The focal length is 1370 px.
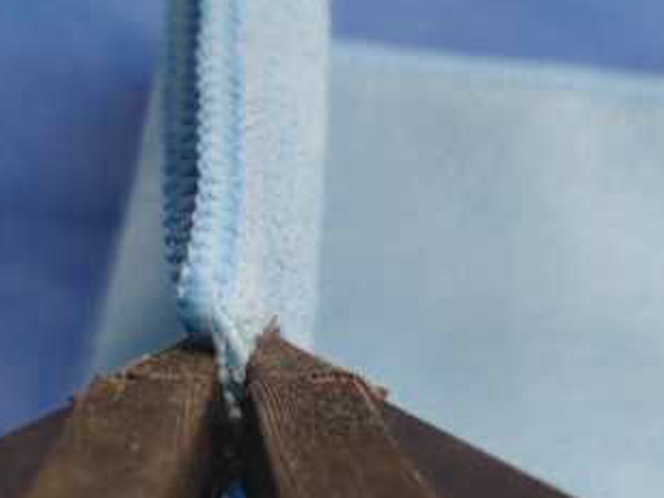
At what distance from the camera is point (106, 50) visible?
0.875 ft

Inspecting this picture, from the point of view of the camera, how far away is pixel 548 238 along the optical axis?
9.33 inches

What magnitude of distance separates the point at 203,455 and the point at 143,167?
5.09 inches

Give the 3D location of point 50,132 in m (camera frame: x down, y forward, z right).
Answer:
(-0.022, 0.257, -0.053)

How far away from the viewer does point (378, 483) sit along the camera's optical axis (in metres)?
0.108

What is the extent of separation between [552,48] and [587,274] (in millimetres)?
52

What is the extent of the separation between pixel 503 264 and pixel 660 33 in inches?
2.47

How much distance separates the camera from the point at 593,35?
0.871 ft

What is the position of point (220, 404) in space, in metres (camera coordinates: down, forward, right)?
(0.016, 0.144, -0.012)

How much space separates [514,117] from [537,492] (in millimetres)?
150

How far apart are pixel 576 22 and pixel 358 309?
0.257ft

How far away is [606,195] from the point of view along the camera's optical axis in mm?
242

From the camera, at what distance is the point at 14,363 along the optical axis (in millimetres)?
235

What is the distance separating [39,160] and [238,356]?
0.125 m

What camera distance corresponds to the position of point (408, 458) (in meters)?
0.112

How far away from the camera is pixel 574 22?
267 millimetres

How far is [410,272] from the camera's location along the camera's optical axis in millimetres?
231

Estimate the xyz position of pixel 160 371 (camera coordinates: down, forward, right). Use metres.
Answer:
(0.012, 0.138, -0.017)
